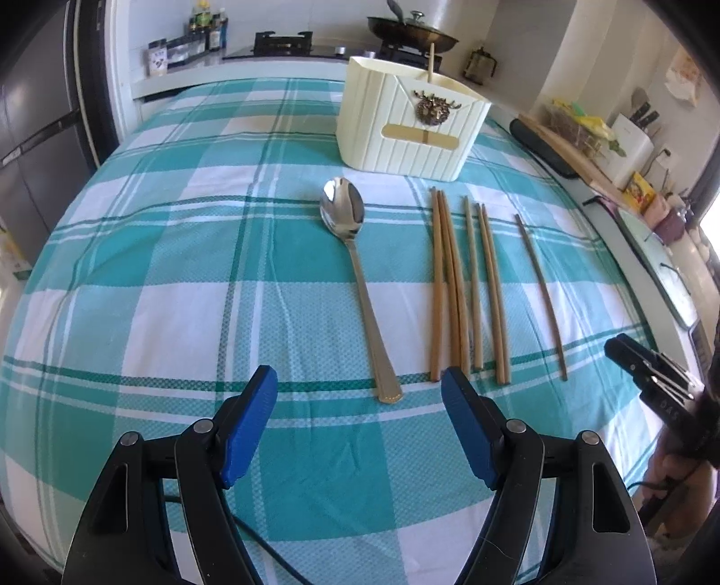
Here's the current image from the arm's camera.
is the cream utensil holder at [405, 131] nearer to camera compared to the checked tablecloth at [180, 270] no
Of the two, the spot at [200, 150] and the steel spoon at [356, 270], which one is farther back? spot at [200, 150]
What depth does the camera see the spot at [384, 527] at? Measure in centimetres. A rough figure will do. 12
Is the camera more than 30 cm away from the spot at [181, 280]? no
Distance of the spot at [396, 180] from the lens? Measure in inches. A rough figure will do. 12
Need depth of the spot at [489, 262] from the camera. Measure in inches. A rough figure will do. 10
